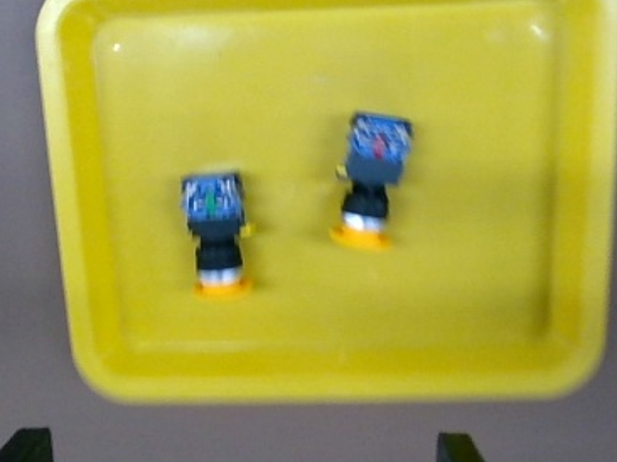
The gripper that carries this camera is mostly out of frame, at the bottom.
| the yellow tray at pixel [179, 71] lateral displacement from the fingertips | 5.8 cm to the left |
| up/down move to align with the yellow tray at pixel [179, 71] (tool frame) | 11.7 cm up |
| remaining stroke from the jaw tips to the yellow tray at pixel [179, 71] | 25.8 cm |
